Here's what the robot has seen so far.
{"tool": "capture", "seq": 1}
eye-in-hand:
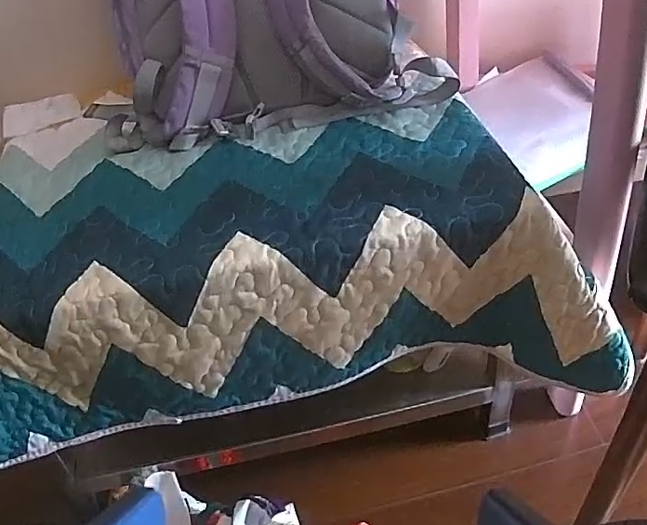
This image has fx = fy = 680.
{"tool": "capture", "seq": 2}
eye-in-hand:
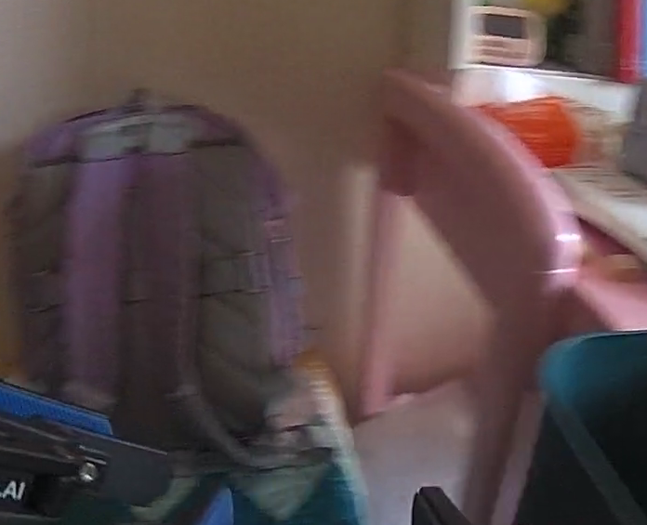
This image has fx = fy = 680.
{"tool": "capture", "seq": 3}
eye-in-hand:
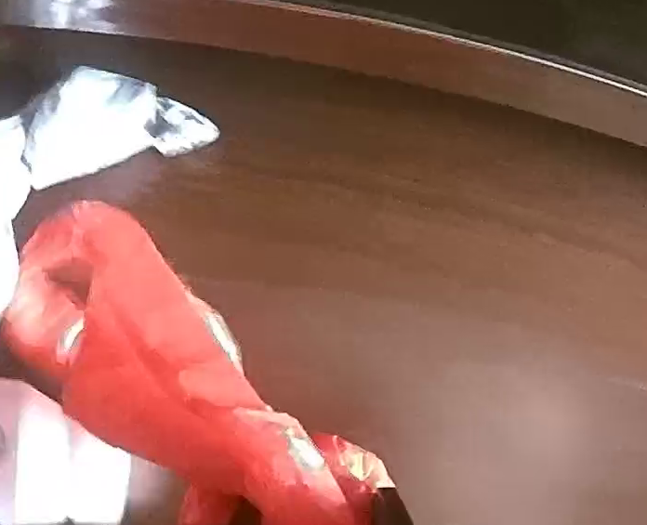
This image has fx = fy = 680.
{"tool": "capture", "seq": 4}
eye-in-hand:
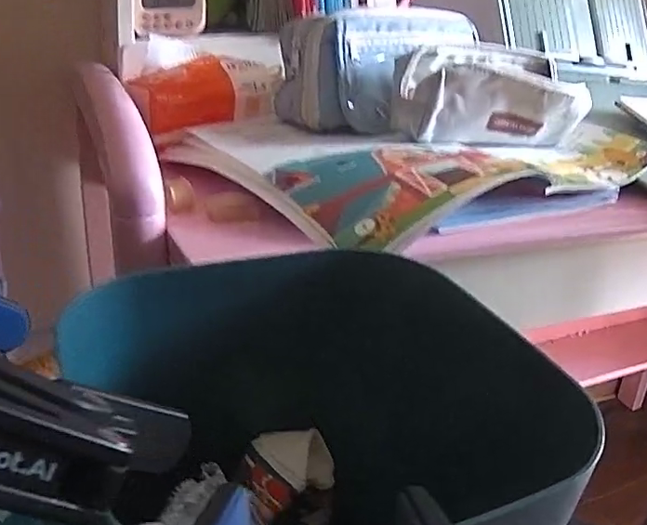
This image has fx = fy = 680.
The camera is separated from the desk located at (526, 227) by 49.8 cm.
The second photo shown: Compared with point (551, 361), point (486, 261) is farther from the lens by 24.5 cm.
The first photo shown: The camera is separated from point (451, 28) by 100.7 cm.
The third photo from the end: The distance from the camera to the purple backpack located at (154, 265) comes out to 78.7 cm.
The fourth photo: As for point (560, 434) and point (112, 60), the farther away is point (112, 60).
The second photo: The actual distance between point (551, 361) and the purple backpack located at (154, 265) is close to 53.6 cm.
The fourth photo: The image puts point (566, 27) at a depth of 92.2 cm.
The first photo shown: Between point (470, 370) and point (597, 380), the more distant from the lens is point (470, 370).
